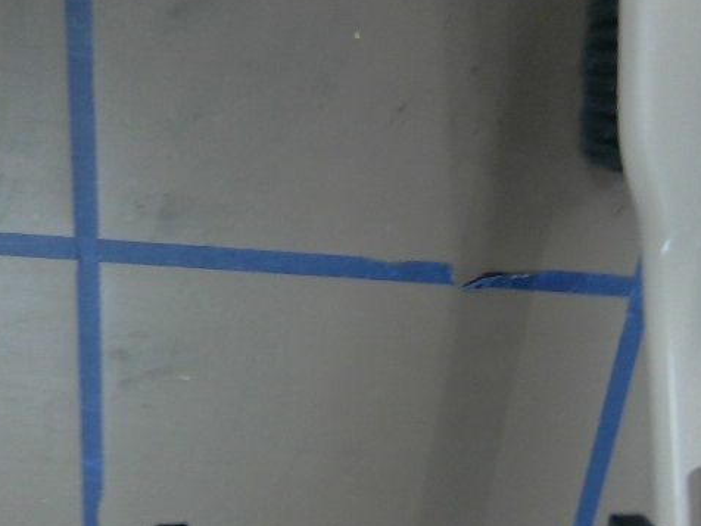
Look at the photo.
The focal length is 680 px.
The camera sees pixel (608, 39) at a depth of 26.7 centimeters.
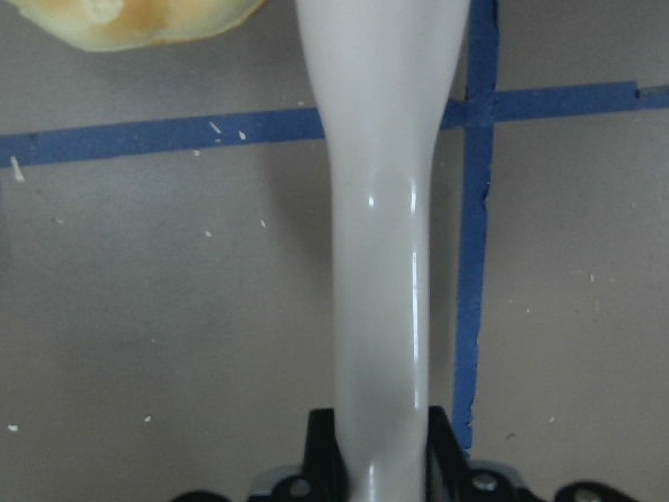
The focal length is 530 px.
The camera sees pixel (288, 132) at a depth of 17.0 centimeters.
